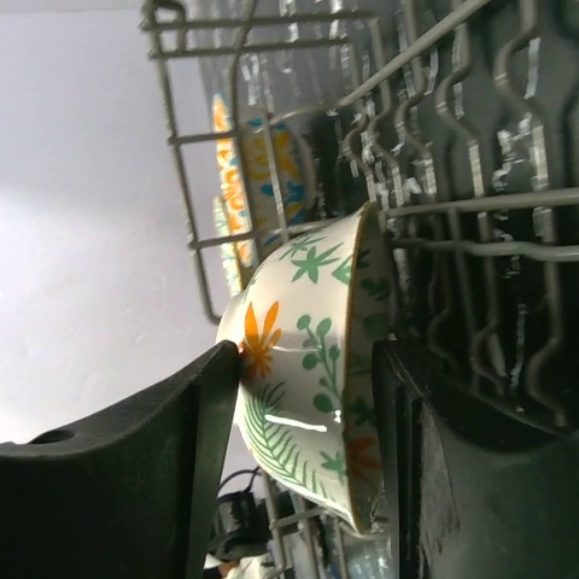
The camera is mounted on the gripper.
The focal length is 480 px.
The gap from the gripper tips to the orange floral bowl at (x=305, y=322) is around 0.019 metres.
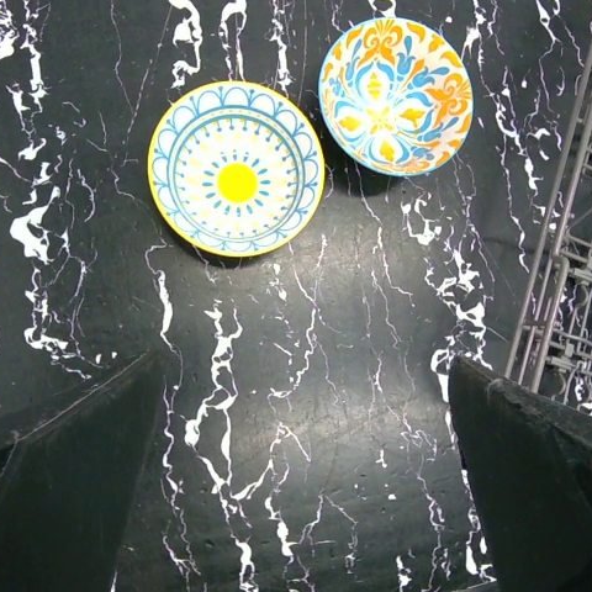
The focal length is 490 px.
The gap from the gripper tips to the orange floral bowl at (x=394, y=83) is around 0.331 metres.
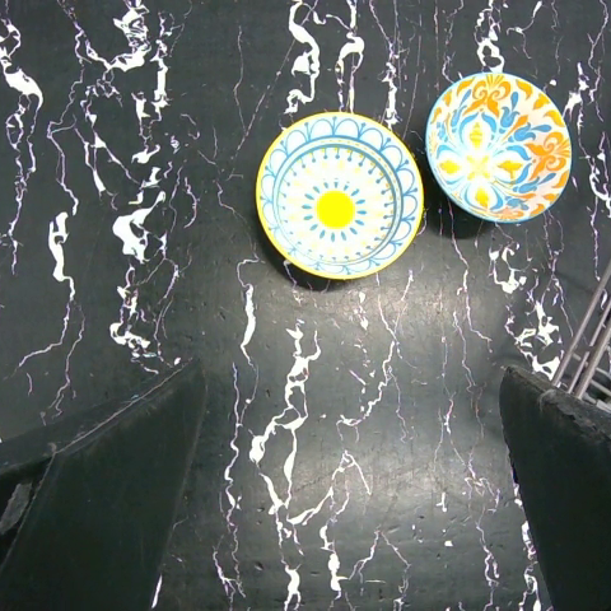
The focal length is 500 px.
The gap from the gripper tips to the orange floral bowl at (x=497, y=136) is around 0.351 metres.
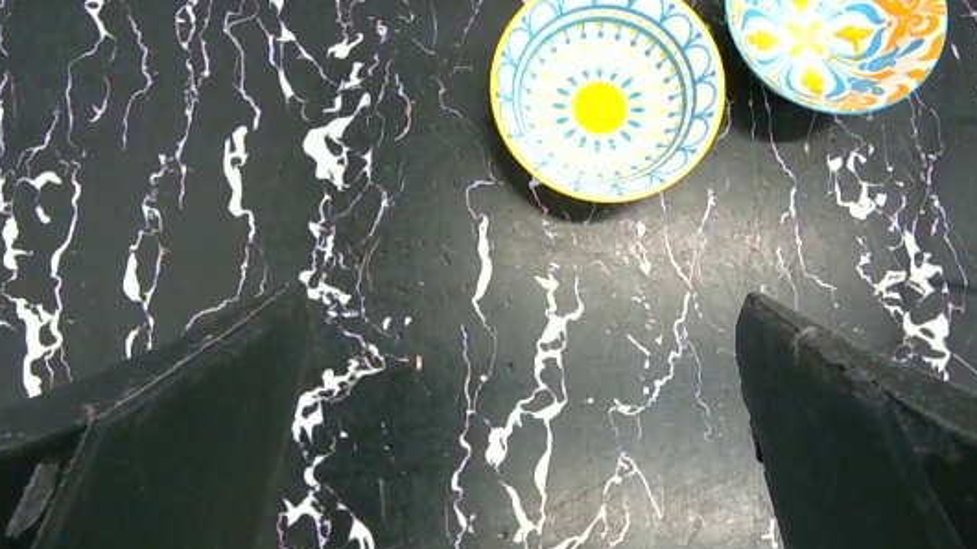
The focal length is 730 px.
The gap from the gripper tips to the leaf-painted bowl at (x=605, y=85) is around 0.289 metres.
